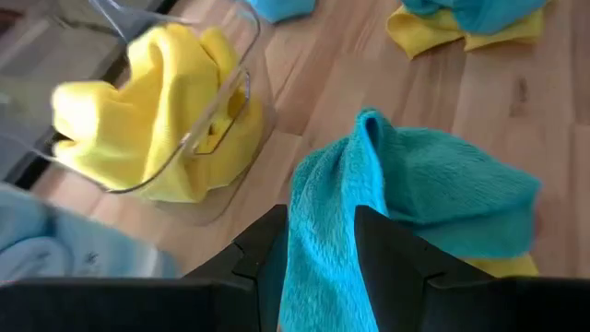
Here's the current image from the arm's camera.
Which way should the gripper drift, left or right, to bump into the teal towel at x=412, y=171? -> right
If the yellow towel at x=418, y=32 were slid sideways to the nearer side edge of the photo, which edge would it reach, right or left? -> right
